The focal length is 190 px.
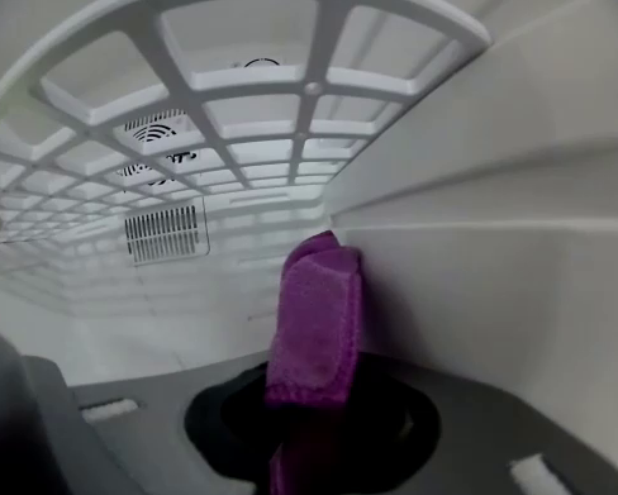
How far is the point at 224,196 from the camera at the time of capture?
6.84 inches

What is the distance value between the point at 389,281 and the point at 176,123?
245mm

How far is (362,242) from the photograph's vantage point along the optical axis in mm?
112

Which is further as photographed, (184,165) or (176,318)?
(176,318)

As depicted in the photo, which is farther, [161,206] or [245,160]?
[161,206]

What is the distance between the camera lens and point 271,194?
0.18 metres

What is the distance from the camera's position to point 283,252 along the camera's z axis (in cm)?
18.4

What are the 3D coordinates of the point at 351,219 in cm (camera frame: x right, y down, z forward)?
(2.8, -1.9, 12.5)

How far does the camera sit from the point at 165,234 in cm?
16.8

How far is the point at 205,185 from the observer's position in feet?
0.39

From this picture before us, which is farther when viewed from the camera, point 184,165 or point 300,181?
point 300,181

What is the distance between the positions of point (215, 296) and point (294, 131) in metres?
0.17

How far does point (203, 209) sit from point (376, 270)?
16.6 cm

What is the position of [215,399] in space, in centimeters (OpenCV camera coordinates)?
(-3.3, 5.3, 5.1)

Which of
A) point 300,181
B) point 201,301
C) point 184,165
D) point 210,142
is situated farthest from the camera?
point 201,301

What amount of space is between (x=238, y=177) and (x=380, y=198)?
89 millimetres

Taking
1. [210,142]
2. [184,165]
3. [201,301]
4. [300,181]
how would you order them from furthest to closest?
[201,301]
[300,181]
[184,165]
[210,142]

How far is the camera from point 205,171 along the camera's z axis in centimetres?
9.2

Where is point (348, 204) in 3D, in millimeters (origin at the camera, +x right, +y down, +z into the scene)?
(26, -29, 123)

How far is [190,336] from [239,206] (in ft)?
0.49

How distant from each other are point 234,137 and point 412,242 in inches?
3.17

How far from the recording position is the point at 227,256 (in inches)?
7.02

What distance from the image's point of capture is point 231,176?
0.12m
